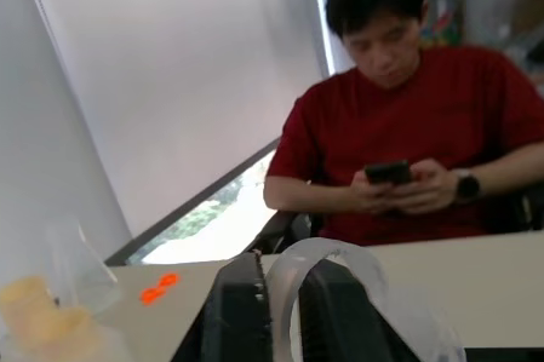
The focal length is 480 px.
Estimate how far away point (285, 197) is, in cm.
106.5
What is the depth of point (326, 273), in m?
0.085
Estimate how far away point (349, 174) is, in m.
1.032
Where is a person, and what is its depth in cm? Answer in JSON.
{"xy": [416, 121], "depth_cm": 98.3}
